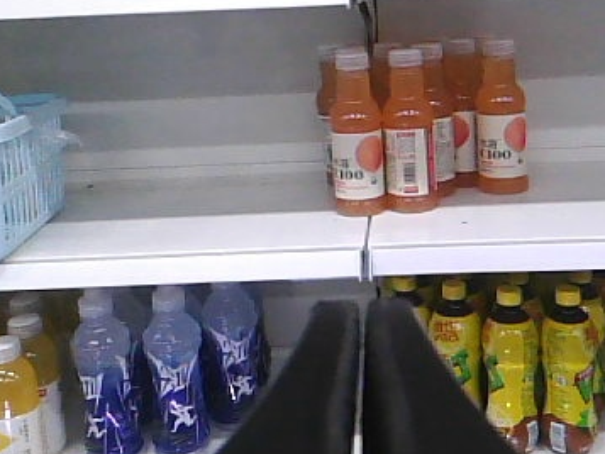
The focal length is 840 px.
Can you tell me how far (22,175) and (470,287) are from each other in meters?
0.549

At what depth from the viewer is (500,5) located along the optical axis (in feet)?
3.751

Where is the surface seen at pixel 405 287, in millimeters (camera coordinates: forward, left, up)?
(1060, -130, -76)

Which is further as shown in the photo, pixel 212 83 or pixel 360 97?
pixel 212 83

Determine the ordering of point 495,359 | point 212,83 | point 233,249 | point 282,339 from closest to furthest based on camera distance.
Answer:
point 233,249 → point 495,359 → point 212,83 → point 282,339

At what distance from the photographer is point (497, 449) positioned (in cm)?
7.9

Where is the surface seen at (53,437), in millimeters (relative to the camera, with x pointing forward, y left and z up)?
(1018, 284, -240)

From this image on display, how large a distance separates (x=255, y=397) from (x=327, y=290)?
29.6 cm

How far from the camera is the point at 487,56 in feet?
3.375

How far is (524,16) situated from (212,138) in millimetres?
487

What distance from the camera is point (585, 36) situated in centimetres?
114.0

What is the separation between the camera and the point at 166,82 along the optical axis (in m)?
1.235

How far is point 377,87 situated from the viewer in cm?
101.9

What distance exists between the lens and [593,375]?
1007 millimetres

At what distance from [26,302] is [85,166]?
0.797 ft

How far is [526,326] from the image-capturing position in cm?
99.3

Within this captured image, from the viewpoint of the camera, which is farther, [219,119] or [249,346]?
[219,119]

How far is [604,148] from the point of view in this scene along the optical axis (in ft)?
3.875

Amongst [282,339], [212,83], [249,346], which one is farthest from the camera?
[282,339]

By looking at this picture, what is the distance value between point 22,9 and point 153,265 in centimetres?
30.0

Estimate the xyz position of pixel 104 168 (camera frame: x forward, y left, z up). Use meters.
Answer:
(1.282, 0.297, 0.089)

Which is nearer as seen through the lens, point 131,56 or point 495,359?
point 495,359

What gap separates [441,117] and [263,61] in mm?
310
